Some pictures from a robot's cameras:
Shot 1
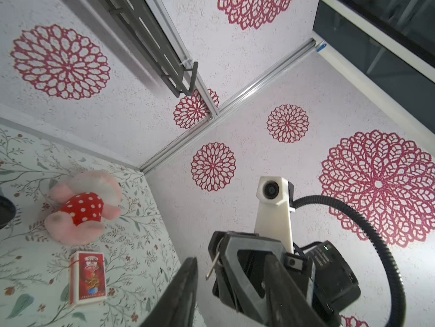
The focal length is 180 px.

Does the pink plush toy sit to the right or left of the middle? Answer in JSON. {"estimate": "left"}
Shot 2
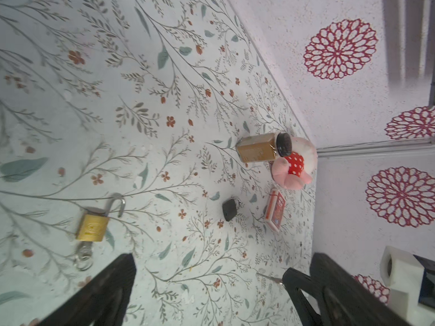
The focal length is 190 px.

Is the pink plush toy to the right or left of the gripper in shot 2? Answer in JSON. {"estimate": "right"}
